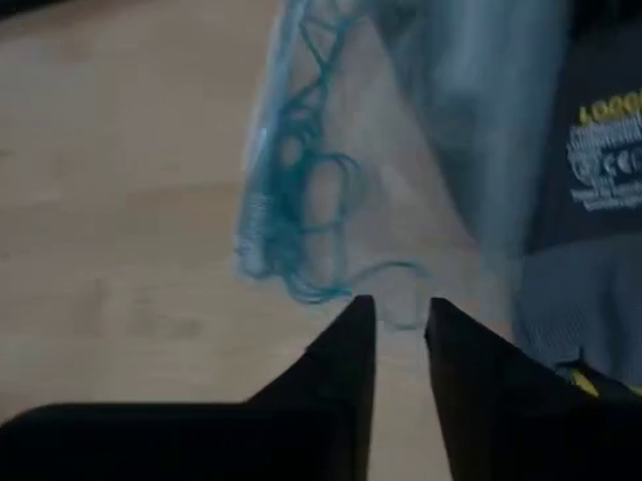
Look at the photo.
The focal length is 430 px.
1. Is the grey glove seen at (619, 201) less than 70 millimetres away from where the picture was taken?
no
2. Estimate depth: point (3, 420). Answer in mm. No need to be exact.
Roughly 313 millimetres.
3. Find the depth of point (162, 258). Answer in mm. No need to be exact.
About 258 millimetres from the camera.
